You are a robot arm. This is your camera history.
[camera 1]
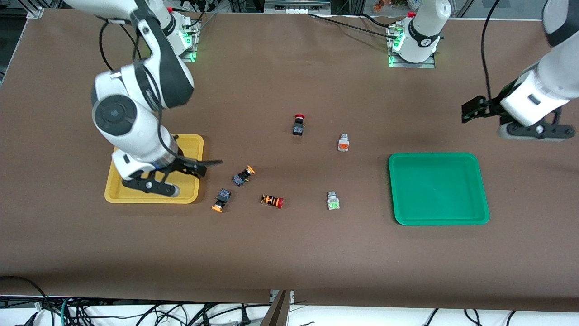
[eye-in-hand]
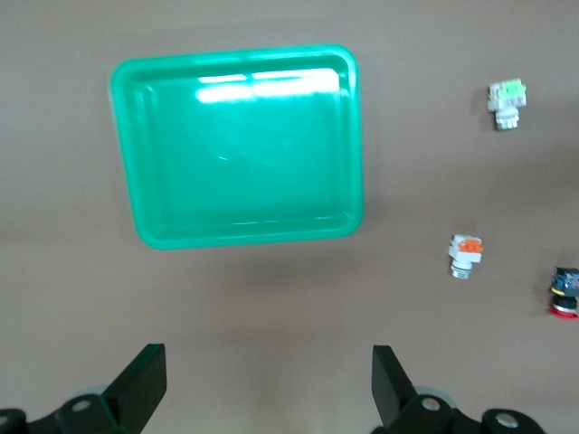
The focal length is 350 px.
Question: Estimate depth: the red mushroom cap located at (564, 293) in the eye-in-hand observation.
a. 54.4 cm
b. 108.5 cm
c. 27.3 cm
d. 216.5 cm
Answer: a. 54.4 cm

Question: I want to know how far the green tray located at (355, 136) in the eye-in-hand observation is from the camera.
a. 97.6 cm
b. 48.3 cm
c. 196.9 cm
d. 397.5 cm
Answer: b. 48.3 cm

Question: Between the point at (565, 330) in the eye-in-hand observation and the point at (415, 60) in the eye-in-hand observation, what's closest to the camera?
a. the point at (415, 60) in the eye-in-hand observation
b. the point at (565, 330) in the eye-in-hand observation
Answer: a. the point at (415, 60) in the eye-in-hand observation

